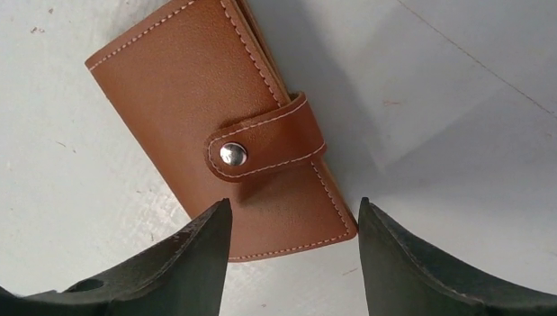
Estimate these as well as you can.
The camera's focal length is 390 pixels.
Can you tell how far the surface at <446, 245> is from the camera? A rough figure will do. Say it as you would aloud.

One hundred fifty-six millimetres

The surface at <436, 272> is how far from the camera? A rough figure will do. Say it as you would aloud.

Seventy-nine millimetres

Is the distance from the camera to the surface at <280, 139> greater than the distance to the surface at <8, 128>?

No

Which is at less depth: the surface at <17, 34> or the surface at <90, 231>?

The surface at <17, 34>

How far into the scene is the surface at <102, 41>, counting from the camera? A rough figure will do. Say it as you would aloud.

One hundred sixty-five millimetres

